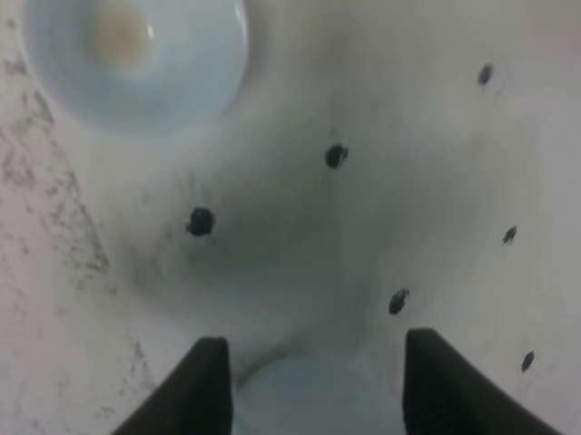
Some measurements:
Prompt: What is the distance between the camera and the spot at pixel (x=368, y=82)? (in cm) Leave out the unit.
Response: 21.9

Prompt: How far is the spot at pixel (x=50, y=299) to the spot at pixel (x=88, y=223)? (in cm) Leave out the unit.
Response: 2.8

Prompt: Who is nearer to the camera, the spot at pixel (x=395, y=182) or the spot at pixel (x=88, y=223)?
Response: spot at pixel (x=88, y=223)

Prompt: Can you tell if the spot at pixel (x=147, y=401) is more than 22 cm away from the camera?
Response: no

Prompt: What's nearer the camera in this picture, the spot at pixel (x=50, y=299) or the spot at pixel (x=428, y=142)?
Response: spot at pixel (x=50, y=299)

Prompt: How far does the camera sit from the spot at pixel (x=393, y=327)? (in cm) Leave out the unit.
Response: 26.0

